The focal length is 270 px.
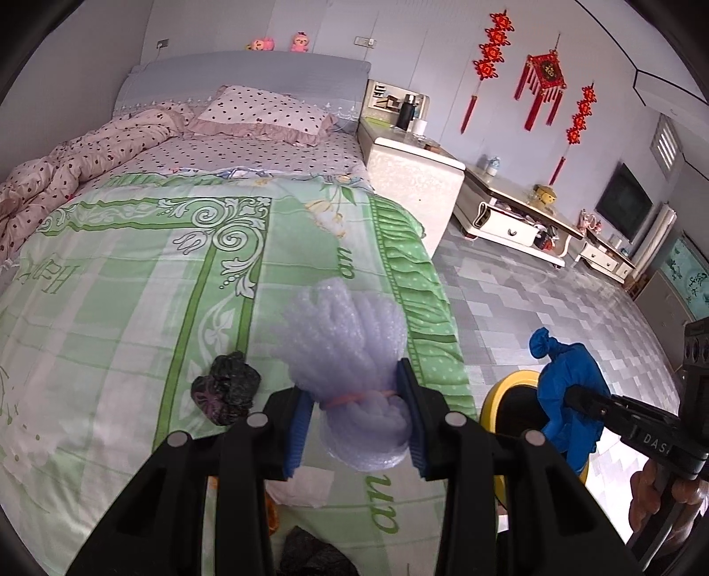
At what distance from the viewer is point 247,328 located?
0.34 m

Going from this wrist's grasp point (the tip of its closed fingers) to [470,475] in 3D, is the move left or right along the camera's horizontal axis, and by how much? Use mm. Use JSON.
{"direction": "right", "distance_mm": 30}

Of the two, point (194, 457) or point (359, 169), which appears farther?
point (359, 169)

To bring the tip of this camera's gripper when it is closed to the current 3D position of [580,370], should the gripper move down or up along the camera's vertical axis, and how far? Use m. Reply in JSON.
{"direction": "down", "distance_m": 0.020}

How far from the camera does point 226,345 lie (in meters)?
0.32

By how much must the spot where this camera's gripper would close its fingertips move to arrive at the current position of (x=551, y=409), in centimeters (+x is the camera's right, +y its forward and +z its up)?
(15.4, 2.9, -4.9)

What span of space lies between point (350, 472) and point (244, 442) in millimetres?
209

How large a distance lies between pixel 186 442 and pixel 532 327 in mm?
1693

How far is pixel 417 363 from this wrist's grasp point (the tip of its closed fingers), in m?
0.23

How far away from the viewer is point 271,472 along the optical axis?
0.208 ft

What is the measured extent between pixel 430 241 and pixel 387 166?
1.513 ft

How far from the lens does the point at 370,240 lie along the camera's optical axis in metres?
0.50

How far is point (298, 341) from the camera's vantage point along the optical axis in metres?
0.10

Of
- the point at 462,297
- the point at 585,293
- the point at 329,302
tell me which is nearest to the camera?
the point at 329,302

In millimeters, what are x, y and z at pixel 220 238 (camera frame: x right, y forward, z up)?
(-240, 435, 114)

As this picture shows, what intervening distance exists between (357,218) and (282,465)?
497mm

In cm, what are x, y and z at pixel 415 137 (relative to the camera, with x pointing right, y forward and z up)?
(32.6, 123.2, 87.8)

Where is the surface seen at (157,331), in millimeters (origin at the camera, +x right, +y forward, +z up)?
(-267, 298, -40)

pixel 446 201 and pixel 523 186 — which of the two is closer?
pixel 446 201

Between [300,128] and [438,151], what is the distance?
712 millimetres

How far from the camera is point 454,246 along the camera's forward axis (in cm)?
176.0

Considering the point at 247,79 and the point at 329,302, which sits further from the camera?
the point at 247,79

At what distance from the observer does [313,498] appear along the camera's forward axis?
18.7 centimetres

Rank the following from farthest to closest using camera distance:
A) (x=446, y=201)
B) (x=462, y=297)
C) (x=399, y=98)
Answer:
1. (x=399, y=98)
2. (x=462, y=297)
3. (x=446, y=201)

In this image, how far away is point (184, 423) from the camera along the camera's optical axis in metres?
0.23

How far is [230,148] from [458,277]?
140.8cm

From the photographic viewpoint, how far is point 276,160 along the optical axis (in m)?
0.99
